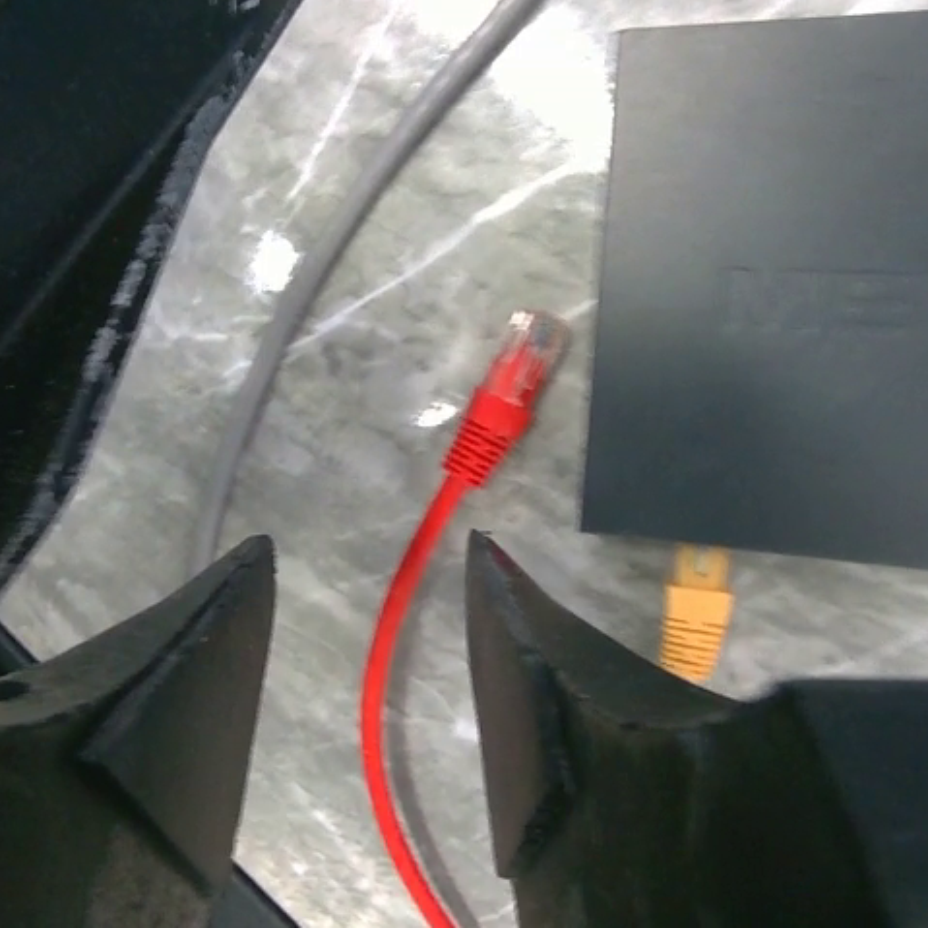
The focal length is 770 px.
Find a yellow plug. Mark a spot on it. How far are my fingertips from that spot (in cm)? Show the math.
Where the fingertips would meet: pixel (366, 554), depth ≈ 14.9 cm
Yellow plug: pixel (696, 593), depth ≈ 16.6 cm
Forward = object depth - fingertip depth = 16.6 - 14.9 = 1.7 cm
Right of the fingertips ≈ 7.1 cm
Down from the fingertips ≈ 1.1 cm
Straight-line distance = sqrt(forward^2 + right^2 + down^2) = sqrt(1.7^2 + 7.1^2 + 1.1^2) = 7.4 cm
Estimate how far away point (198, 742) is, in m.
0.092
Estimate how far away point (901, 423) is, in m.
0.141
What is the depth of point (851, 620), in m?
0.174
